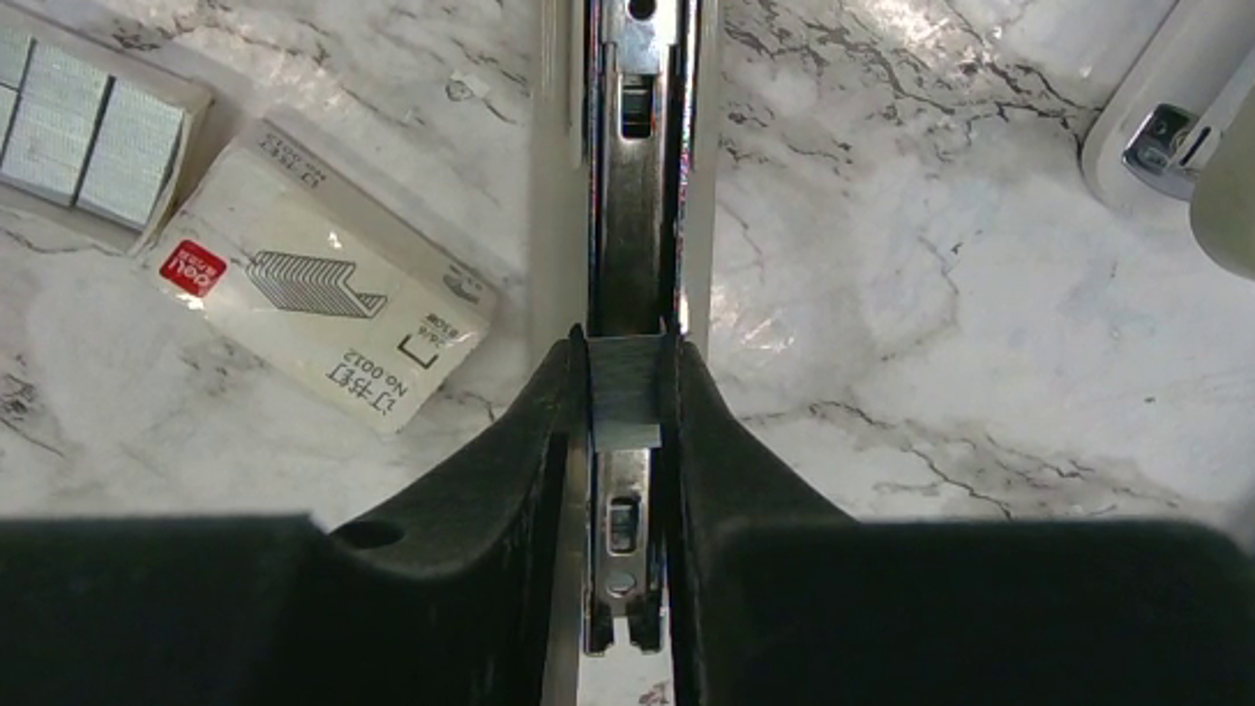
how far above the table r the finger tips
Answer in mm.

34 millimetres

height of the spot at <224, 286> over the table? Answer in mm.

16 millimetres

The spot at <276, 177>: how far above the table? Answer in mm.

15 millimetres

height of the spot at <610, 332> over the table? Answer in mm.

31 millimetres

